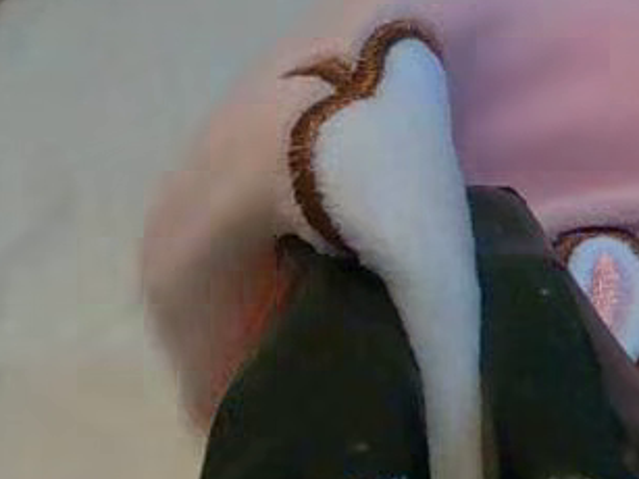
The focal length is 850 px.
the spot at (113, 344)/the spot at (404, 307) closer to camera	spot at (404, 307)
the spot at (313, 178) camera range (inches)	2.7
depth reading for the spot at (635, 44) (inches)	4.2
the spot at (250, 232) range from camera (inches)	3.1
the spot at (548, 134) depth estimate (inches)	4.0
